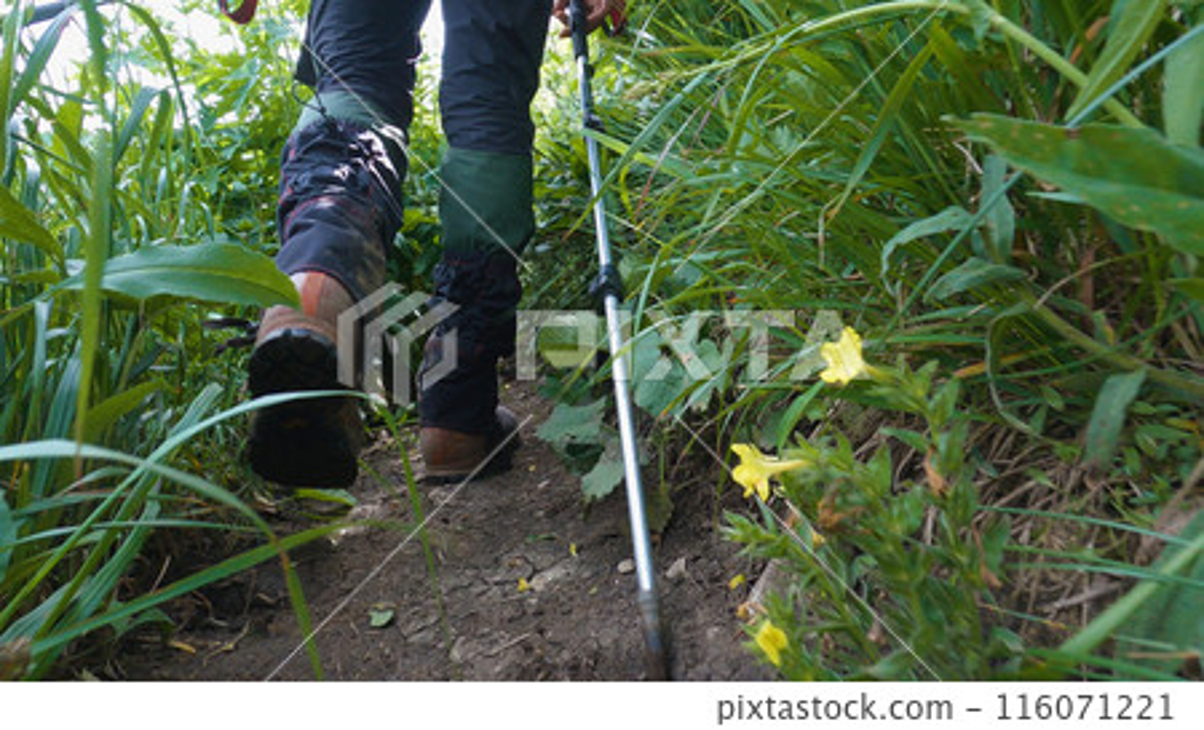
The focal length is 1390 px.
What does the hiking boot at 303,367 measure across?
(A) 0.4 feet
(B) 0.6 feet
(A) 0.4 feet
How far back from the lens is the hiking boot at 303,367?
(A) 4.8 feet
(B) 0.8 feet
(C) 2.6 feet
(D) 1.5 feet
(A) 4.8 feet
